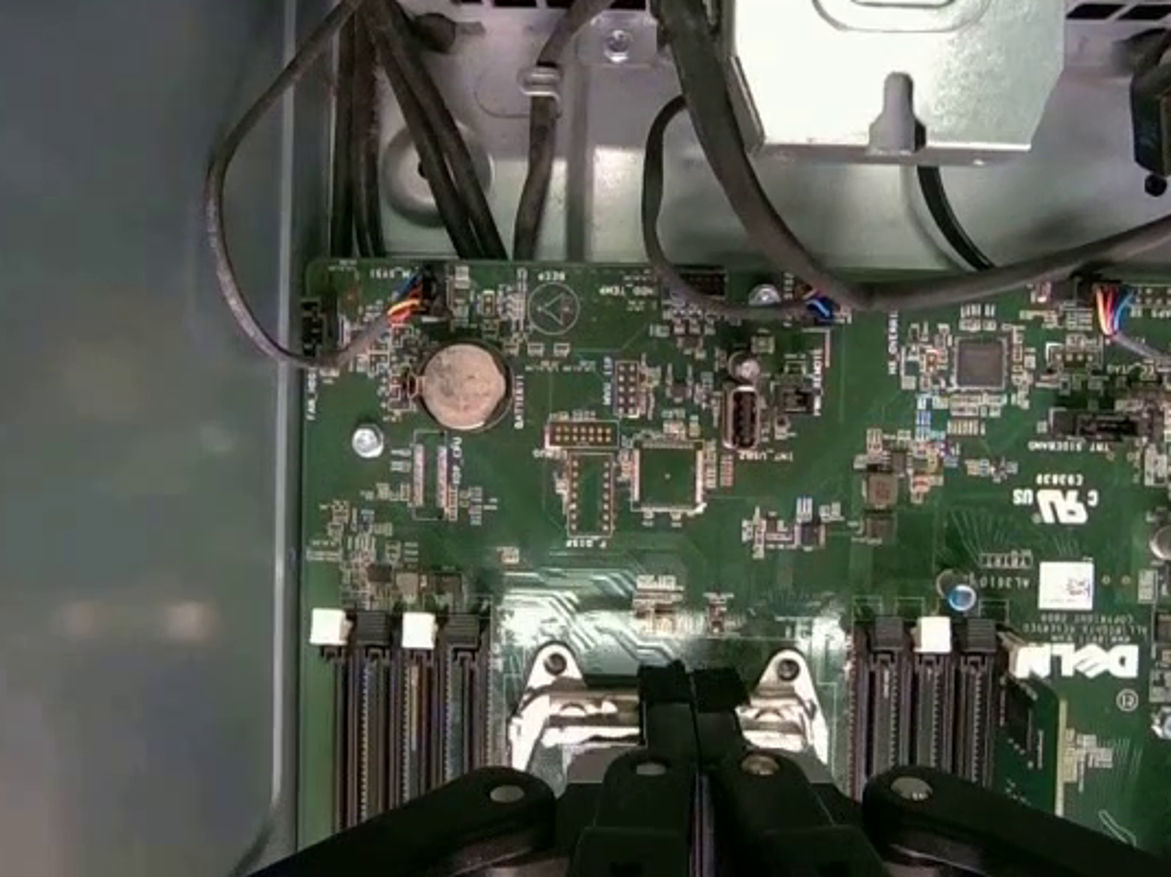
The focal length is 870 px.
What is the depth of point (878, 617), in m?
0.197
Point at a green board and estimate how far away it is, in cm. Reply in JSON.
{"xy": [916, 458], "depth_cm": 20.7}
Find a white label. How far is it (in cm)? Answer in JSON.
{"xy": [1067, 582], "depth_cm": 20.7}
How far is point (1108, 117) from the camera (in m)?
0.219
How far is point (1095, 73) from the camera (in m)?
0.220
